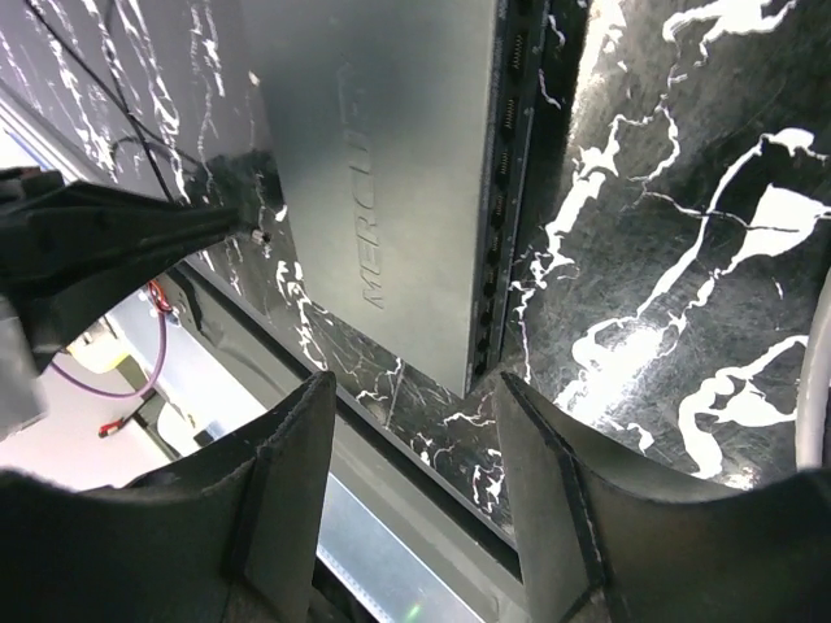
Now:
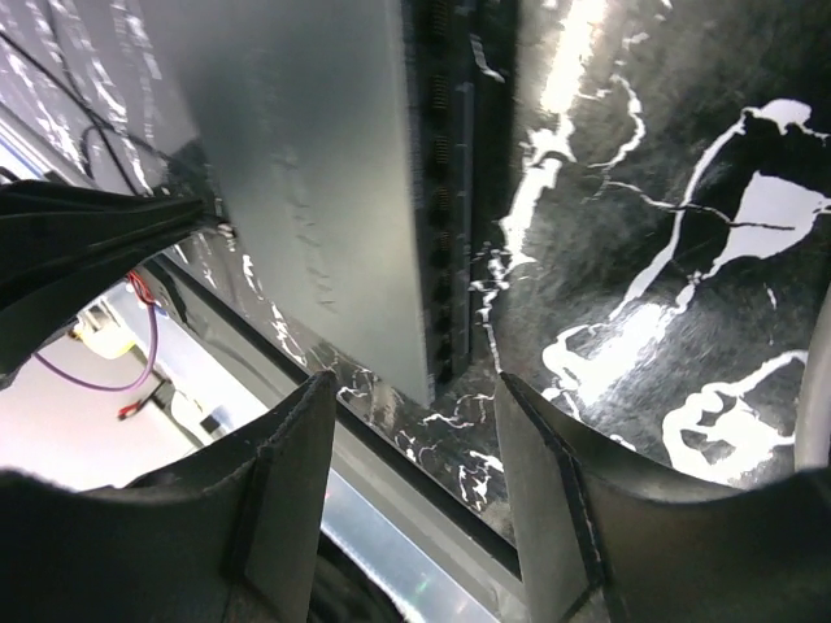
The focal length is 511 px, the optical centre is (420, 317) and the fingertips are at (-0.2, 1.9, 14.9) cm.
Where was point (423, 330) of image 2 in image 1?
[470, 321]
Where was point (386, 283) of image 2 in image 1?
[439, 280]
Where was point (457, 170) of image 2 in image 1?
[515, 180]
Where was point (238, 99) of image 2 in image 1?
[323, 112]
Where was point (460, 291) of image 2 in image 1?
[501, 290]
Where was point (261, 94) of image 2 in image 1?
[348, 108]
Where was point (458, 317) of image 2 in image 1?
[497, 314]
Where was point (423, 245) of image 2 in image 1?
[483, 243]
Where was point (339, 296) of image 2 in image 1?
[388, 293]
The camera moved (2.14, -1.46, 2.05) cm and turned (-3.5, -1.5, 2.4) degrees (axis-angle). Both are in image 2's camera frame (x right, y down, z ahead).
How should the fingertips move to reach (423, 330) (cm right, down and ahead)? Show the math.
In image 1: (470, 321)
Lens distortion: small
Corrected for the turn = (470, 321) rotated by (3.5, 1.5, -2.4) degrees = (483, 287)
Shift in x = 483 - 423 = 60 px
Pixels from centre = 483 - 420 = 63 px
Depth = (focal length × move right - pixels from centre × move ahead) / shift = (511 × 2.14 - 63 × 2.05) / 60 = (1093.54 - 129.15) / 60 = 964.39 / 60 = 16.1 cm
Right of the camera = (x - centre x) × depth / focal length = (423 - 420) × 16.1 / 511 = 0.1 cm
Down from the camera = (y - centre y) × depth / focal length = (330 - 317) × 16.1 / 511 = 0.4 cm
Offset = (right, down, depth) - fingertips = (0.1, 0.4, 16.1) - (-0.2, 1.9, 14.9) = (0.3, -1.5, 1.2) cm
If I closed now, would that point be between the fingertips? no
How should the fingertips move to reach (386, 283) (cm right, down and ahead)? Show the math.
In image 1: (439, 280)
Lens distortion: small
Corrected for the turn = (439, 280) rotated by (3.5, 1.5, -2.4) degrees = (450, 247)
Shift in x = 450 - 386 = 64 px
Pixels from centre = 450 - 420 = 30 px
Depth = (focal length × move right - pixels from centre × move ahead) / shift = (511 × 2.14 - 30 × 2.05) / 64 = (1093.54 - 61.5) / 64 = 1032.04 / 64 = 16.1 cm
Right of the camera = (x - centre x) × depth / focal length = (386 - 420) × 16.1 / 511 = -1.1 cm
Down from the camera = (y - centre y) × depth / focal length = (283 - 317) × 16.1 / 511 = -1.1 cm
Offset = (right, down, depth) - fingertips = (-1.1, -1.1, 16.1) - (-0.2, 1.9, 14.9) = (-0.9, -3.0, 1.2) cm
If I closed now, would that point be between the fingertips? no
